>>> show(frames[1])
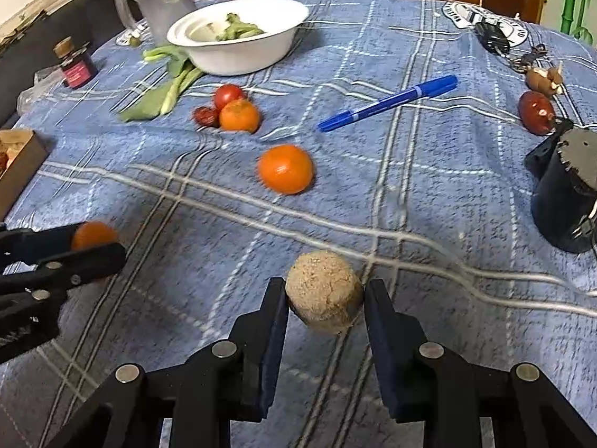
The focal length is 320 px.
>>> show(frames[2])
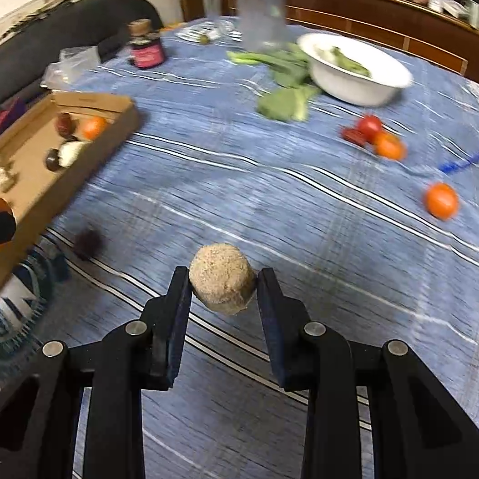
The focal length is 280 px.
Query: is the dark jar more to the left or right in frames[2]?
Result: left
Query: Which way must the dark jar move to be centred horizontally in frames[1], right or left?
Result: right
